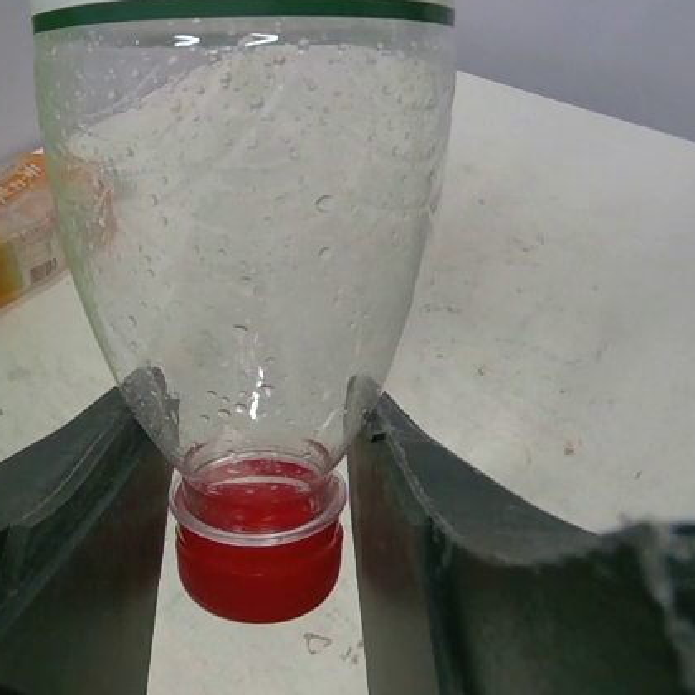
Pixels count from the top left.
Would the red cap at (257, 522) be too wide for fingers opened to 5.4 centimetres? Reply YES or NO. NO.
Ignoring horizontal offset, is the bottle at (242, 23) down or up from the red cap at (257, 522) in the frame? Up.
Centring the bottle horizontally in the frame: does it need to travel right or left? Right.
